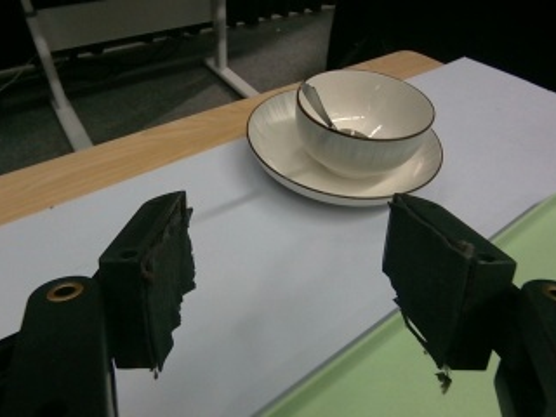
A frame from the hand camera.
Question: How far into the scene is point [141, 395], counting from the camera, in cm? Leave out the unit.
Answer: 20.9

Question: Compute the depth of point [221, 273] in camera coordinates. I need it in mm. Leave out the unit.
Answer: 274

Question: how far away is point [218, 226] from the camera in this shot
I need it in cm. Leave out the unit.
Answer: 30.5

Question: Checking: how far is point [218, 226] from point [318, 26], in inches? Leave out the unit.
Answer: 94.7

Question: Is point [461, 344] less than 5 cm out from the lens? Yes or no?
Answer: no

